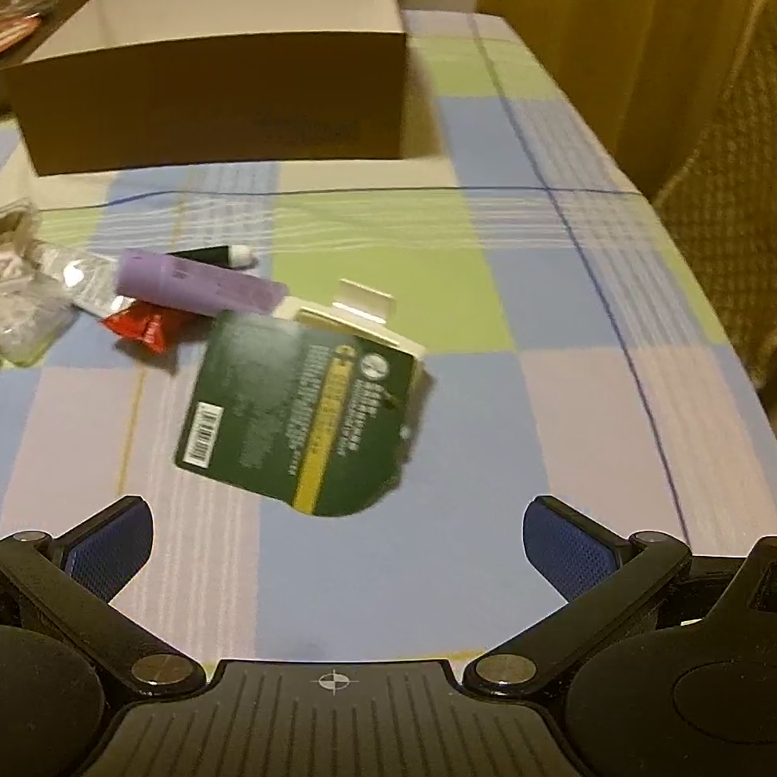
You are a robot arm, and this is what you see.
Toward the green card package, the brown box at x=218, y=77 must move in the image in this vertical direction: down.
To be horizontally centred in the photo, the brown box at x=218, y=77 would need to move right.
